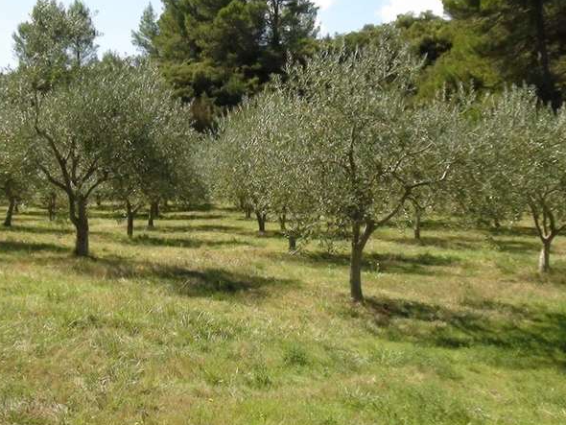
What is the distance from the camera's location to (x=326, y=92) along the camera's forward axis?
23137 mm

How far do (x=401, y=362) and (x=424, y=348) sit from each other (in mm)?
2115

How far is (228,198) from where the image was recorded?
50779 millimetres

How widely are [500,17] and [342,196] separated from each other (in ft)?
152

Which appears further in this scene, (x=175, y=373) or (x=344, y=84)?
(x=344, y=84)

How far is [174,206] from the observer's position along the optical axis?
6217 centimetres

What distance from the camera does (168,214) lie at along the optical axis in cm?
6193

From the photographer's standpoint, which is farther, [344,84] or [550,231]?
[550,231]

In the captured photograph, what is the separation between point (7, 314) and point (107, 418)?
6393 mm

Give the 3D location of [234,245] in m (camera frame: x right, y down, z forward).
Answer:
(-3.07, 2.02, 38.38)

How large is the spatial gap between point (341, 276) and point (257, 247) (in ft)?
30.4

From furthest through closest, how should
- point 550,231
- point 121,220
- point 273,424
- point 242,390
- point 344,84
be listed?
point 121,220
point 550,231
point 344,84
point 242,390
point 273,424

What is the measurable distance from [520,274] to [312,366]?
20.6m

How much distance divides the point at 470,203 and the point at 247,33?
61.3 m

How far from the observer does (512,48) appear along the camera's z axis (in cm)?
6221

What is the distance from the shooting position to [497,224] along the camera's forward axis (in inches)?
999

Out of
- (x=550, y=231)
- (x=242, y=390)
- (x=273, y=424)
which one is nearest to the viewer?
(x=273, y=424)

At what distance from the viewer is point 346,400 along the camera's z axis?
12560 mm

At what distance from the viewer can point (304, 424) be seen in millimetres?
10689

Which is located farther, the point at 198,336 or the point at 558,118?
the point at 558,118

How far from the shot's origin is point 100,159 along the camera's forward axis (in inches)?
1075

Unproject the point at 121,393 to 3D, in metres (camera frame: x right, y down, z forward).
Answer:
(-2.93, 3.28, 10.95)

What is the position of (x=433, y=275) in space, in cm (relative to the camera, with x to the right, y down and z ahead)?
(717, 306, 3110)
